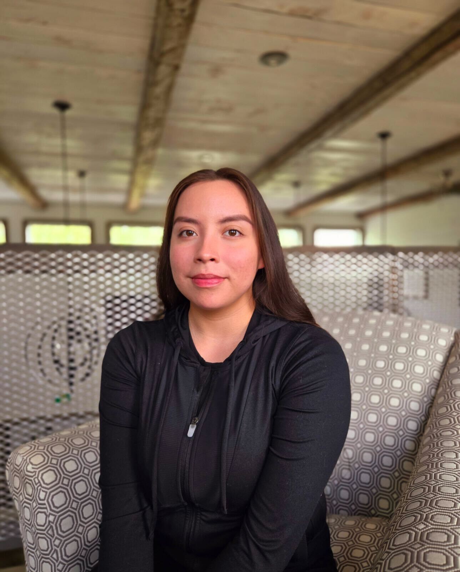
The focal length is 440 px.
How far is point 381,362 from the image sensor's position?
128 cm

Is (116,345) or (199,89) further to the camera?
(199,89)

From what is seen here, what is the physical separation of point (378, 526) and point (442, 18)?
117 inches

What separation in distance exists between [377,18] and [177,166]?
4.15 meters

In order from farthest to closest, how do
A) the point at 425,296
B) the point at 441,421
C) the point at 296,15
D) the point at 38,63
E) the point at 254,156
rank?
the point at 254,156, the point at 38,63, the point at 296,15, the point at 425,296, the point at 441,421

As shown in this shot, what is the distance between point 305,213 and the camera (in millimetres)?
10297

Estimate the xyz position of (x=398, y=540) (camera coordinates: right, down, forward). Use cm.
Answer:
(27, 40, 69)

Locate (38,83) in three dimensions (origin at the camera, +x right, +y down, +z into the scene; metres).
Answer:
(-1.58, -1.66, 3.59)

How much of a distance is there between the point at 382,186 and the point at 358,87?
4.34m

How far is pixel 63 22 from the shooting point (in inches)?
106

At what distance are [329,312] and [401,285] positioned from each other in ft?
2.24

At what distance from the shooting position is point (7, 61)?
3.18m

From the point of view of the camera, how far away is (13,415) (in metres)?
1.75

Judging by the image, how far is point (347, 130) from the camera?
15.6ft

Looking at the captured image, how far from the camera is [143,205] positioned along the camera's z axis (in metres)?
10.0

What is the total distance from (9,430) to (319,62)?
10.2 ft

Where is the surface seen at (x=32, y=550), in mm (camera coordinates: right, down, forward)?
(-439, 585, 969)

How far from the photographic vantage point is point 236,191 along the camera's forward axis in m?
0.95

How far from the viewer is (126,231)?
10391mm

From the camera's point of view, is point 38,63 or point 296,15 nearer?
point 296,15

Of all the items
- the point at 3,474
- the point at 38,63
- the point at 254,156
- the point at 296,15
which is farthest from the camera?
the point at 254,156

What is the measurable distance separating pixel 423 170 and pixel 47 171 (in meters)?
5.89

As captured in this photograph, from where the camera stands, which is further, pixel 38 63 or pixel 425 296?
pixel 38 63
